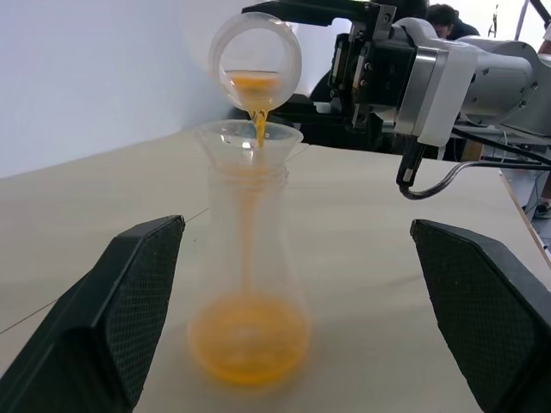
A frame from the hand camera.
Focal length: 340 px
Identify whichever of the spot at pixel column 456, row 356 and the spot at pixel column 443, row 52 lies farther from the camera.
=> the spot at pixel column 443, row 52
Please tell me the depth of the spot at pixel column 161, row 320 as seen from the camera. Roughly is fine.
=> 82 mm
What's the camera's distance to the spot at pixel column 500, row 306? Roughly is fine.
=> 64 mm
nearer the camera? the spot at pixel column 389, row 50 or the spot at pixel column 337, row 53
=> the spot at pixel column 389, row 50
What's the distance between the spot at pixel column 443, row 52 and the spot at pixel column 500, row 306? Roughly is fine.
=> 168 mm
Work out how far the spot at pixel column 331, row 107 is from the camera's viewpoint. Roughly is fine.
=> 241 mm
So how far is the spot at pixel column 456, row 356 from the spot at pixel column 161, row 320? Roughly is fine.
=> 70 mm
